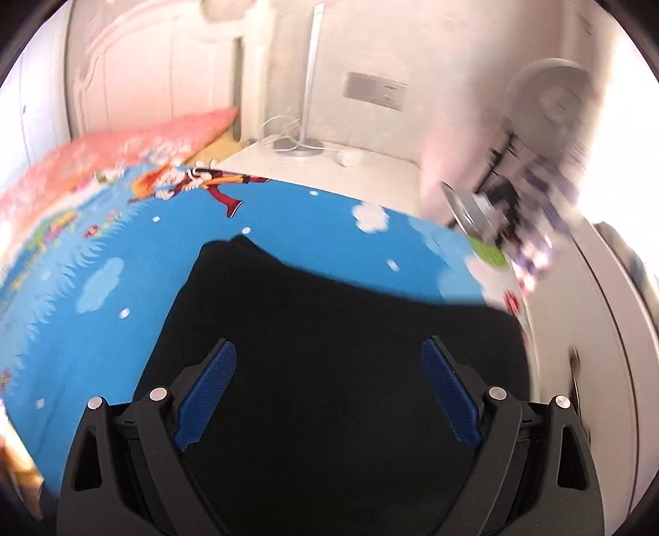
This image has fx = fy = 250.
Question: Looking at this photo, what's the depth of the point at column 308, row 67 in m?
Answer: Roughly 0.518 m.

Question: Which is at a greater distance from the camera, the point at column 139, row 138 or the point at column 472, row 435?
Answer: Farther: the point at column 139, row 138

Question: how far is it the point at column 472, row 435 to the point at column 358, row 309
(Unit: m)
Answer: My estimate is 0.171 m.

